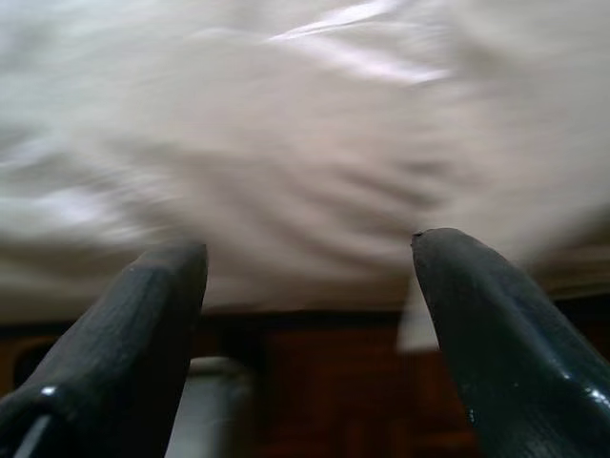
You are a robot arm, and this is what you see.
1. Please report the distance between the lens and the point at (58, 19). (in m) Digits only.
0.229
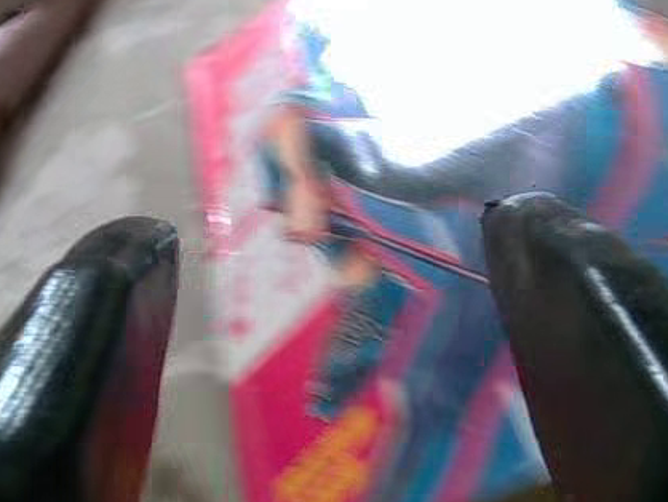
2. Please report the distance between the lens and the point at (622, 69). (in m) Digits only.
0.154
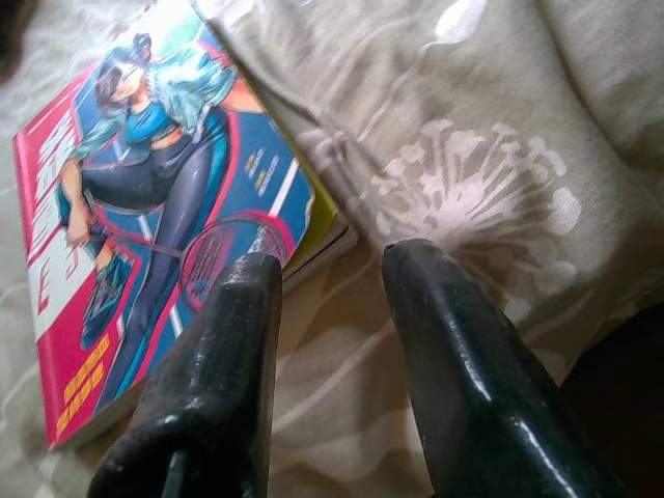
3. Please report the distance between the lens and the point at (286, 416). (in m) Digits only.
0.143
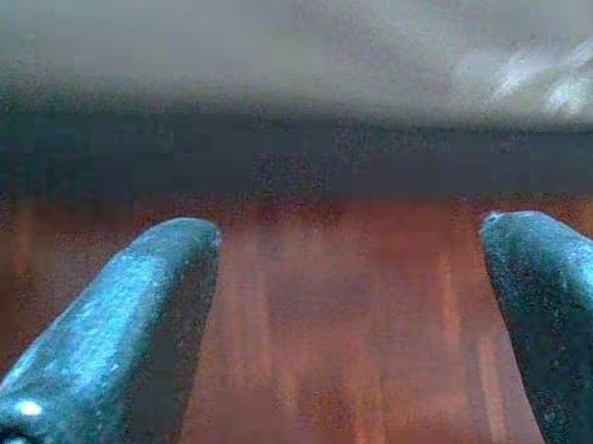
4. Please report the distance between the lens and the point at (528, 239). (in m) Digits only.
0.080
